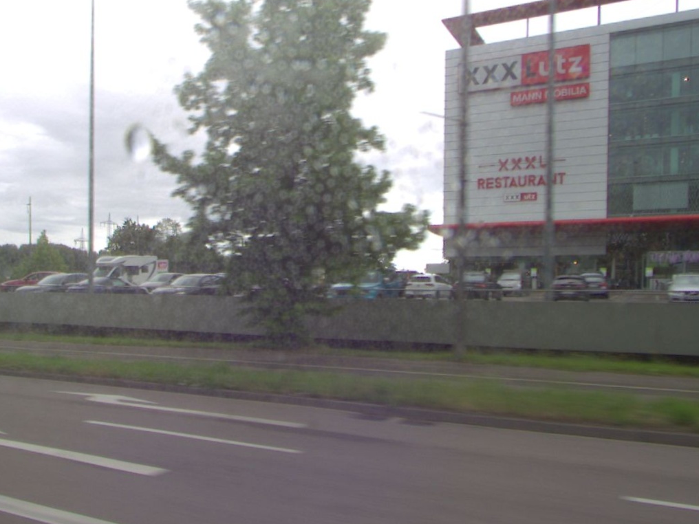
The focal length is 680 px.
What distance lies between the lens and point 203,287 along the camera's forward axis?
78.8ft

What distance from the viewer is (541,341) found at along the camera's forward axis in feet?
64.1

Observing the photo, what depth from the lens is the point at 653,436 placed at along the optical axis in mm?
8088

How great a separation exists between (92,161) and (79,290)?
5.28m

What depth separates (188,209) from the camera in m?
15.1

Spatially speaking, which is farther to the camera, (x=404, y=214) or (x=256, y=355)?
(x=404, y=214)

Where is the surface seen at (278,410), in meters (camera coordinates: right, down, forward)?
(-1.00, 2.00, 9.34)

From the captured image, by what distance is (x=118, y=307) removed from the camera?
83.7ft

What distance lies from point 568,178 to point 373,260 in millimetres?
56212

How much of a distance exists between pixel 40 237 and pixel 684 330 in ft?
196

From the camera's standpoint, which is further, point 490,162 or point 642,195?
point 490,162

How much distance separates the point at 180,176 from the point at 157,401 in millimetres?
6753

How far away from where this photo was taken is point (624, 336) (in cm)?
1880

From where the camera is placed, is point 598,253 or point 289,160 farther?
point 598,253

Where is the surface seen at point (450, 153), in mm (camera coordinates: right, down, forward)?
(10382, -11051, 74914)

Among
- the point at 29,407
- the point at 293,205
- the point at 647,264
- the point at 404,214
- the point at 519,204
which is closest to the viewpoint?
the point at 29,407

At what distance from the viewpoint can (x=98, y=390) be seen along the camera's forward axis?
10.7 metres

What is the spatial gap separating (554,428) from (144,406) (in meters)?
5.41

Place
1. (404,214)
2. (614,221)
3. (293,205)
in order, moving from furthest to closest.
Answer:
1. (614,221)
2. (404,214)
3. (293,205)

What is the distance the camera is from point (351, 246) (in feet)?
54.4

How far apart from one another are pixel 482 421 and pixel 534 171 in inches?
2589

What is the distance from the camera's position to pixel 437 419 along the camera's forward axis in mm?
9058

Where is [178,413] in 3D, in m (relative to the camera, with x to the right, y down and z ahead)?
(-2.30, 1.96, 8.78)
